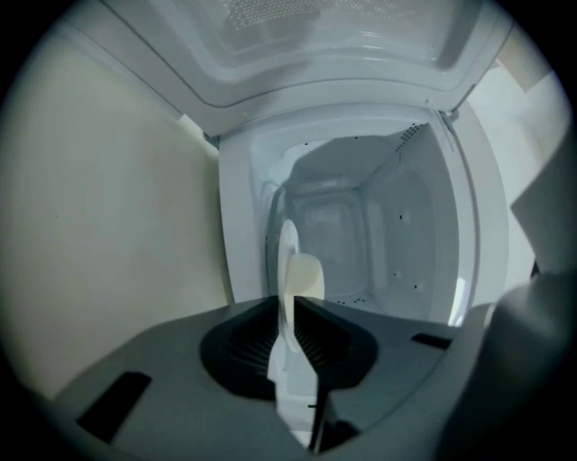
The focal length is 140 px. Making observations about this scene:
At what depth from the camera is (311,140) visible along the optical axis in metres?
0.119

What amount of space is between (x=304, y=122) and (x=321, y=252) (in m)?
0.277

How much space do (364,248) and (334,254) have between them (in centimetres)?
7.5

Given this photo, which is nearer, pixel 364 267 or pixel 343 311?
pixel 343 311

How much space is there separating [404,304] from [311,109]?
29.4cm

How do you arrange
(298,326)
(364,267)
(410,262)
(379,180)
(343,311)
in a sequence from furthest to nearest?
(364,267) > (379,180) > (410,262) > (298,326) > (343,311)

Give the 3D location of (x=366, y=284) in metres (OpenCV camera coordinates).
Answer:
(0.194, 0.136, 0.299)

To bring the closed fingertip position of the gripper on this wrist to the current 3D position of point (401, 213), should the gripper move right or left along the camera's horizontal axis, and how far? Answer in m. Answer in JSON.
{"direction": "right", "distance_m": 0.168}

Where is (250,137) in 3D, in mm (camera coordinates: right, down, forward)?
(-34, -83, 106)

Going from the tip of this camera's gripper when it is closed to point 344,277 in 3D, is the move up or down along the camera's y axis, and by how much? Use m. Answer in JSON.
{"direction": "down", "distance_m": 0.066}

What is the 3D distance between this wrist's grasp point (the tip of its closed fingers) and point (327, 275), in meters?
0.233

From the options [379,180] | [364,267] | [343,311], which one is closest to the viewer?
[343,311]

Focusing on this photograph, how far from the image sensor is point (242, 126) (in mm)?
101

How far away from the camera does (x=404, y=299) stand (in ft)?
0.560

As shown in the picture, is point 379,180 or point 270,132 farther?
point 379,180

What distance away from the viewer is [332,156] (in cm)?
17.8

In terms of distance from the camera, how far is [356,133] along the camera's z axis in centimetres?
10.7

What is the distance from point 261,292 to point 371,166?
0.240 m

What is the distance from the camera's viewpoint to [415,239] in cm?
15.2

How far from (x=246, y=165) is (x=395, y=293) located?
0.301 meters

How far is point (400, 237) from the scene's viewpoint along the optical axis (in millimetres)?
186

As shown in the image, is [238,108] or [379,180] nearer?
[238,108]

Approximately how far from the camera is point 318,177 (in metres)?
0.263

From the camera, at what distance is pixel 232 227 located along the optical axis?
11.2 centimetres

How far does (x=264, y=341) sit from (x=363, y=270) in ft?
0.992

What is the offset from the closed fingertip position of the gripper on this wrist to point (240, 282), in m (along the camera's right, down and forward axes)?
(-0.051, -0.006, 0.003)

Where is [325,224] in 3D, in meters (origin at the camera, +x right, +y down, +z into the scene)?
(0.090, -0.012, 0.323)
